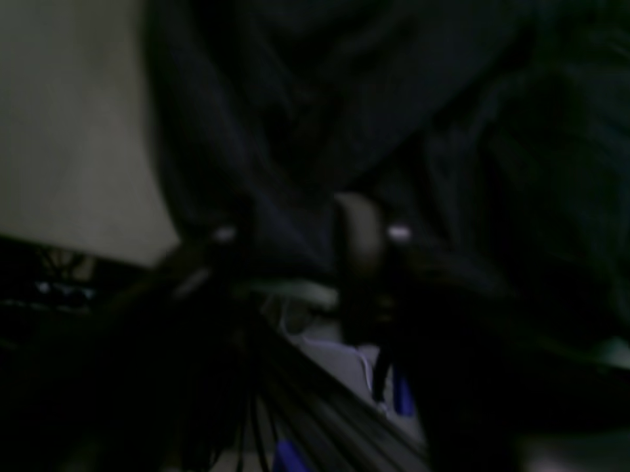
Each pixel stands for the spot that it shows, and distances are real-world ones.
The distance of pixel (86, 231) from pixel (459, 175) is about 0.19 m.
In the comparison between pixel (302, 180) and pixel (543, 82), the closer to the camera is pixel (302, 180).
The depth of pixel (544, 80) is 0.23 m.
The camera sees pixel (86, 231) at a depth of 0.15 m.
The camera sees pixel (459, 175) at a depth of 0.20 m.
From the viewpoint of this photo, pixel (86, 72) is 0.15 m away.
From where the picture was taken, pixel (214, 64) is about 0.16 m away.
